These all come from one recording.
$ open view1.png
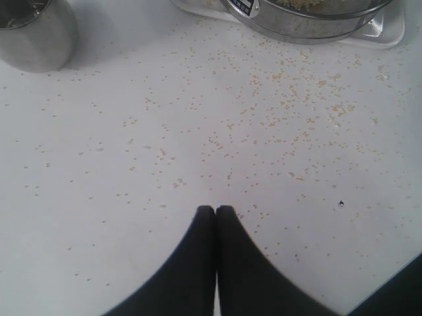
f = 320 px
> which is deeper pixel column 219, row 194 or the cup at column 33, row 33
Pixel column 219, row 194.
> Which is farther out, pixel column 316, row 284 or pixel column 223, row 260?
Pixel column 316, row 284.
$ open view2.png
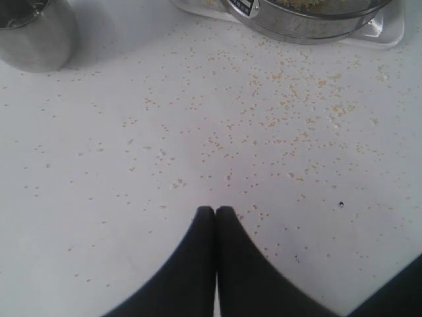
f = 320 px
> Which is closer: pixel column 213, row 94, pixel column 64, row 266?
Pixel column 64, row 266.
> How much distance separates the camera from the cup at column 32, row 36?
246 millimetres.
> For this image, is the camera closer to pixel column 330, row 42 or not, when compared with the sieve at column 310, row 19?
No.
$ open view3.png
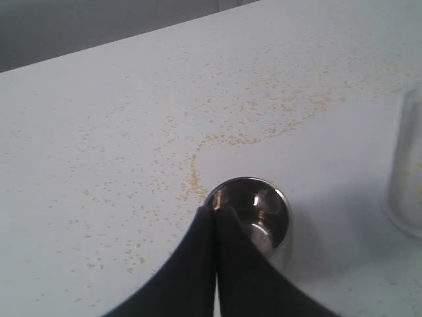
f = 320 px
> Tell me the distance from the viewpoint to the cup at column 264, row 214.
277 millimetres.
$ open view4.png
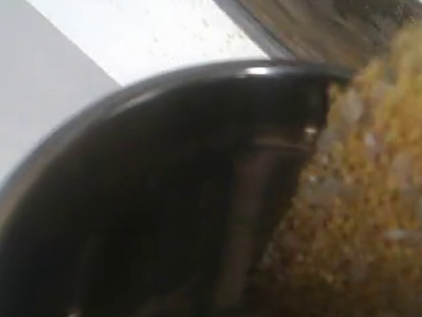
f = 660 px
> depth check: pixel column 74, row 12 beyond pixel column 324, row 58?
Yes.
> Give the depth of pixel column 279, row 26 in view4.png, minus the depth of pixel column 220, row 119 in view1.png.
-139 millimetres.
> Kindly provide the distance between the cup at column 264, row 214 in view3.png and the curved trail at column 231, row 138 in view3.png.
123 millimetres.
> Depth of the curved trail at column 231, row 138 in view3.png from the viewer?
379 millimetres.
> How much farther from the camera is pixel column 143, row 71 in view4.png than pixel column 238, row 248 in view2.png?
350 millimetres.
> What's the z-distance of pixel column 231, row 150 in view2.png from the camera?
303 millimetres.
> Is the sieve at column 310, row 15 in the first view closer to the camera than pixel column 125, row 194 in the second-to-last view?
Yes.
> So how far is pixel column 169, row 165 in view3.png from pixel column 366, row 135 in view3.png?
220 millimetres.
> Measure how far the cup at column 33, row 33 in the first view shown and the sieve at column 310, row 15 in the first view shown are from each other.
223 millimetres.
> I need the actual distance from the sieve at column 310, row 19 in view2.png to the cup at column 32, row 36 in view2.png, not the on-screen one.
227 millimetres.
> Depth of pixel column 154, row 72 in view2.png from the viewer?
317 millimetres.
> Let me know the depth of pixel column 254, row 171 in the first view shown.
299 millimetres.
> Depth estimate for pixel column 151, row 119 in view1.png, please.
303 millimetres.
